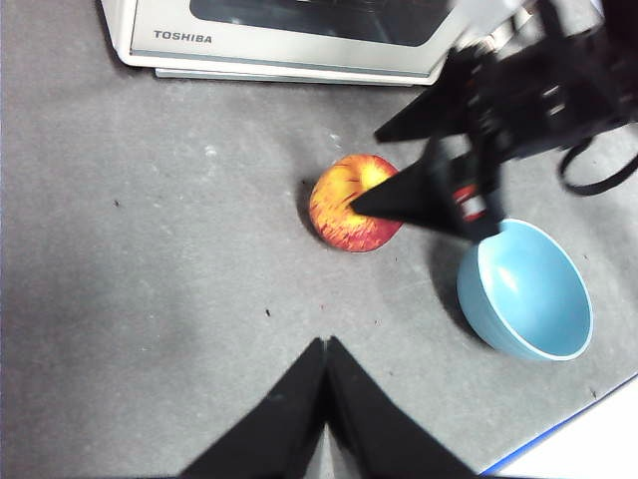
the blue strip alignment move from the gripper axis (meters)	right: 0.166; down: 0.214
TCP aim correction toward the cream TOSHIBA oven (meters)	left: 0.030; up: 0.093
gripper advance to level with the cream TOSHIBA oven (meters)	0.297
the blue bowl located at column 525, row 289 L-R distance from jaws (meters)	right: 0.187
